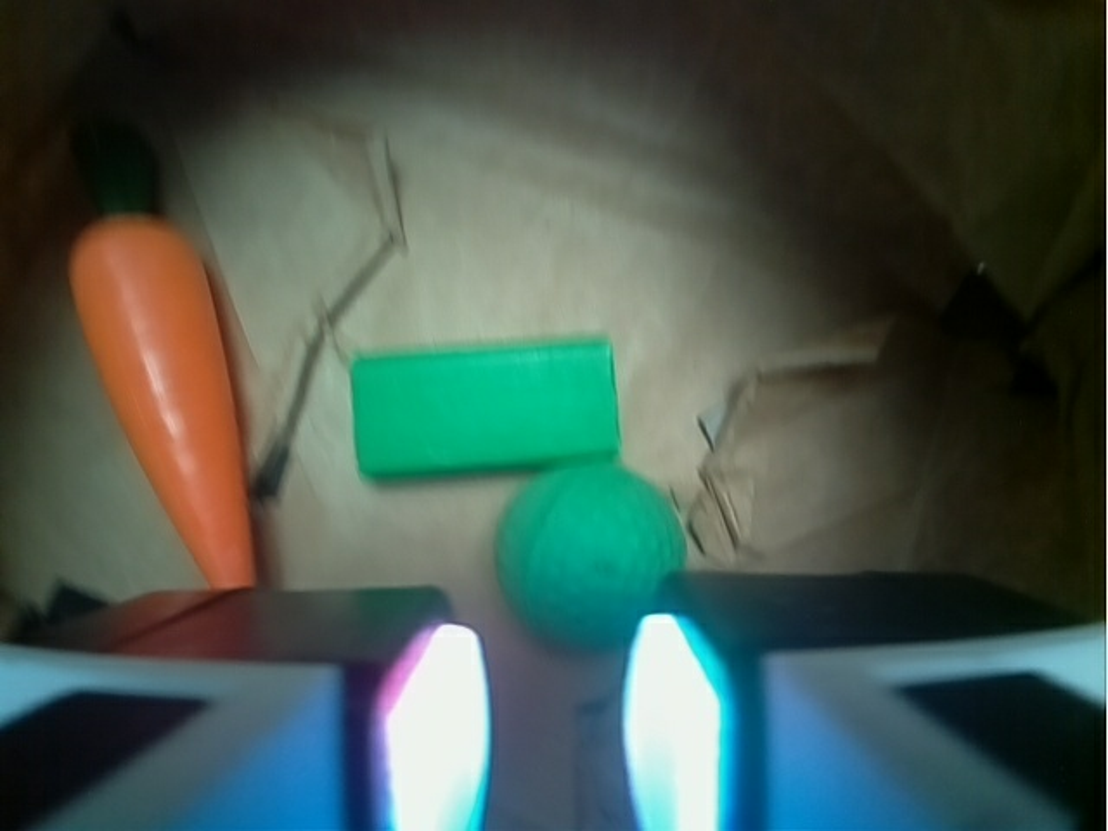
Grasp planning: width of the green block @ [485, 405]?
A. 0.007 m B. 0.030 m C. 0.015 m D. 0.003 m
B

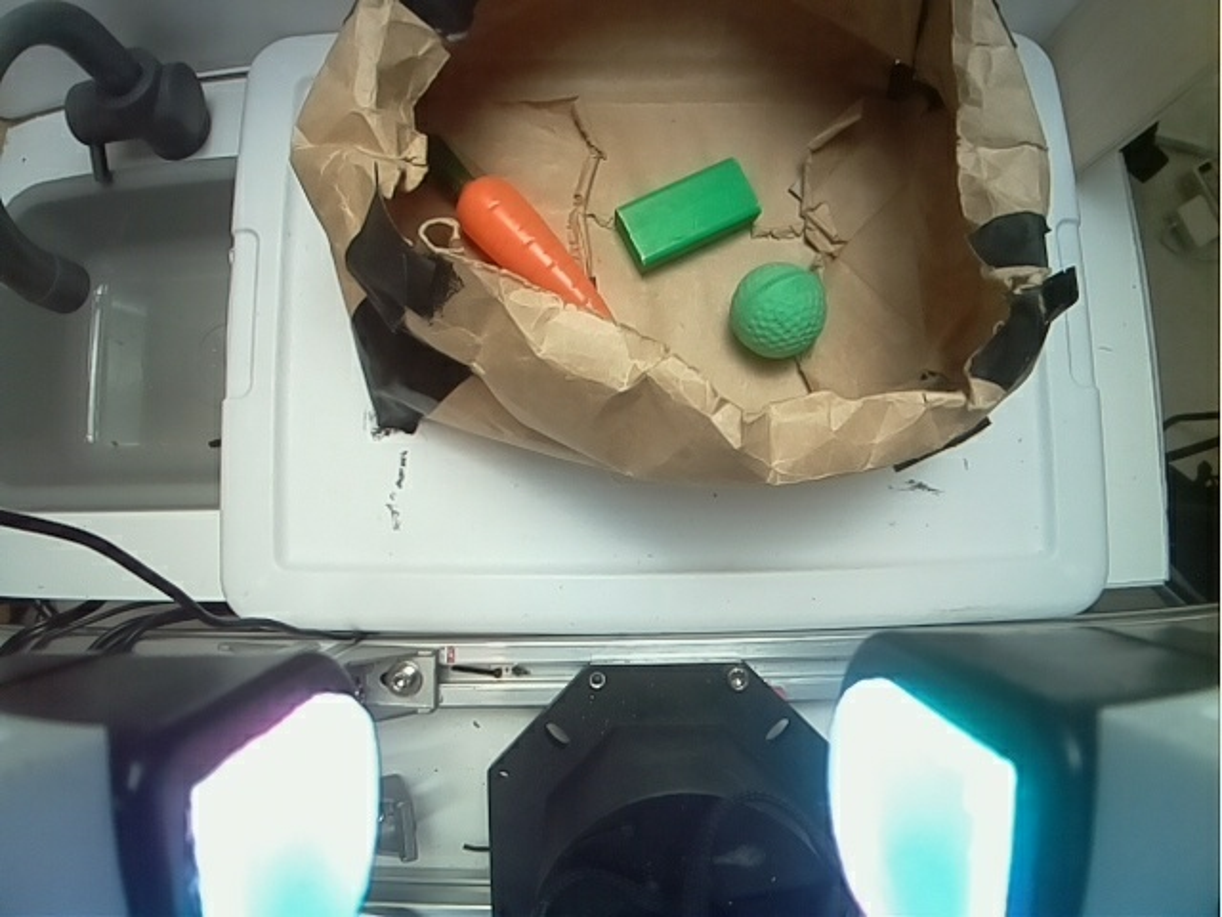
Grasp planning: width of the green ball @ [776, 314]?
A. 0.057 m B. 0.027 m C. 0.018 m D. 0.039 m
D

